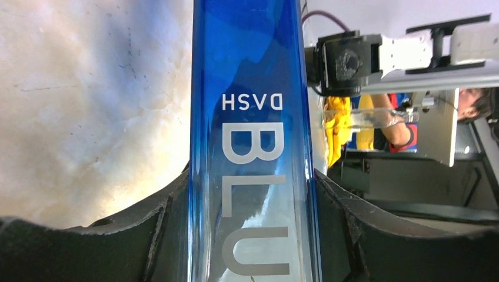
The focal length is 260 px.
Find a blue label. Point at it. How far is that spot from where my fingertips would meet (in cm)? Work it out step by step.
Where the fingertips would meet: at (253, 174), depth: about 14.9 cm
Blue label: at (253, 237), depth: about 10.7 cm
Forward = object depth - fingertip depth = 10.7 - 14.9 = -4.2 cm
Right of the fingertips: about 0.0 cm
Down from the fingertips: about 2.1 cm
Straight-line distance = sqrt(forward^2 + right^2 + down^2) = sqrt((-4.2)^2 + 0.0^2 + 2.1^2) = 4.7 cm
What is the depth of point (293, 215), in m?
0.110
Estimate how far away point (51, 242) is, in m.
0.044
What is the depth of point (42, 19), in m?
0.121
